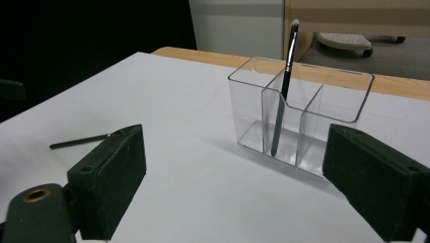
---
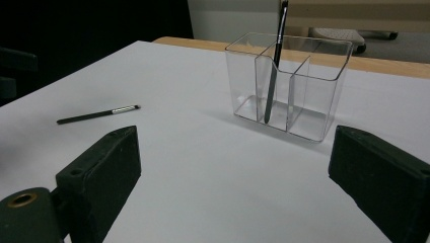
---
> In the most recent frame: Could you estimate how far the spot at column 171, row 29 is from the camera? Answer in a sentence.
The camera's distance to the spot at column 171, row 29 comes out to 62.8 inches.
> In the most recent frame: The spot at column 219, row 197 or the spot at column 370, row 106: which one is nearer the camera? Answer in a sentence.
Between the spot at column 219, row 197 and the spot at column 370, row 106, the one that comes first in depth is the spot at column 219, row 197.
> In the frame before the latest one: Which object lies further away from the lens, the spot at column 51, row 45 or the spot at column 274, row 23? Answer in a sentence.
Ranking the spot at column 51, row 45 and the spot at column 274, row 23 by depth, the farther comes out as the spot at column 274, row 23.
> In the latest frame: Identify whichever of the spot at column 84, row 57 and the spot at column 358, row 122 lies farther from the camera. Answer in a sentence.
Between the spot at column 84, row 57 and the spot at column 358, row 122, the more distant from the lens is the spot at column 84, row 57.
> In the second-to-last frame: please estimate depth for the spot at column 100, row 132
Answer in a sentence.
The spot at column 100, row 132 appears at a camera distance of 14.7 inches.
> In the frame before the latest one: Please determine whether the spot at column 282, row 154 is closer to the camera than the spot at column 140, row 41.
yes
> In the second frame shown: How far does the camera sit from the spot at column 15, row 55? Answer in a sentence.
The camera is separated from the spot at column 15, row 55 by 12.1 inches.
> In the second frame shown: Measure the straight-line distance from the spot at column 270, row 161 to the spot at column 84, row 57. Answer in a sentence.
Measured in 3D, the distance from the spot at column 270, row 161 to the spot at column 84, row 57 is 56.1 inches.
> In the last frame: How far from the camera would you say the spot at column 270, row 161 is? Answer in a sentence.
The estimated depth of the spot at column 270, row 161 from the camera is 9.8 inches.
